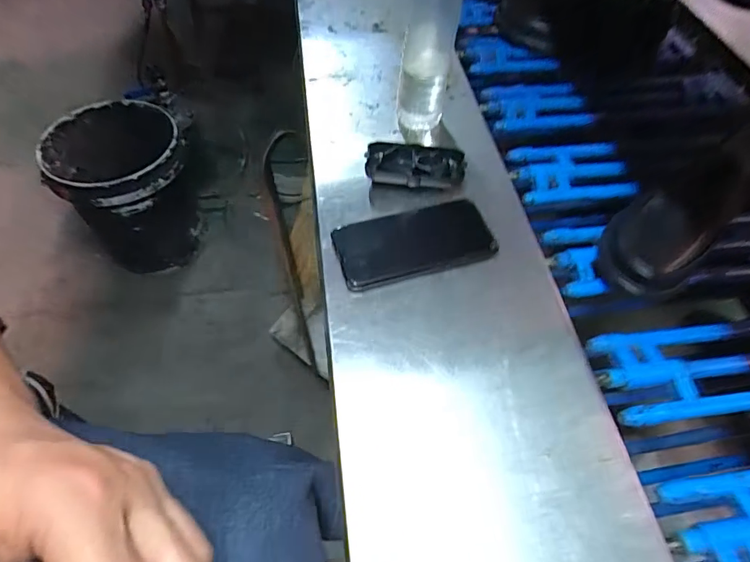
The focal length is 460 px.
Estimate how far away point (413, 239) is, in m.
0.467
